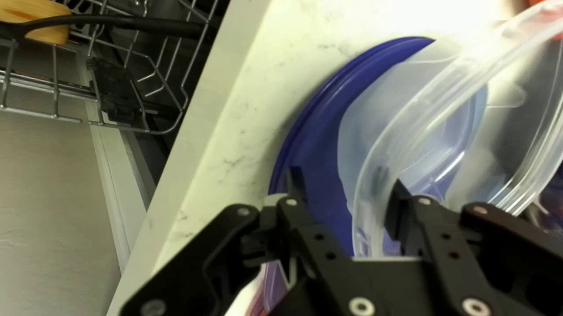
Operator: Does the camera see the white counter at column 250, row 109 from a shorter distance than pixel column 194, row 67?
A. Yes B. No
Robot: A.
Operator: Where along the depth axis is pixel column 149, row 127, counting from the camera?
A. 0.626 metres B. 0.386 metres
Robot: B.
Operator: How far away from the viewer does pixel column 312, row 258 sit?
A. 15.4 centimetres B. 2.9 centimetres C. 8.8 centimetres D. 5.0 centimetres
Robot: C.
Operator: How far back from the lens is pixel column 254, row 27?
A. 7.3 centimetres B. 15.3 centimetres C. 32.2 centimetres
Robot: B.
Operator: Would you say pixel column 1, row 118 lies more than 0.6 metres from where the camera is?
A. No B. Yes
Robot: A.
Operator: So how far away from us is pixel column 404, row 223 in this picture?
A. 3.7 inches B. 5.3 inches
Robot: B.
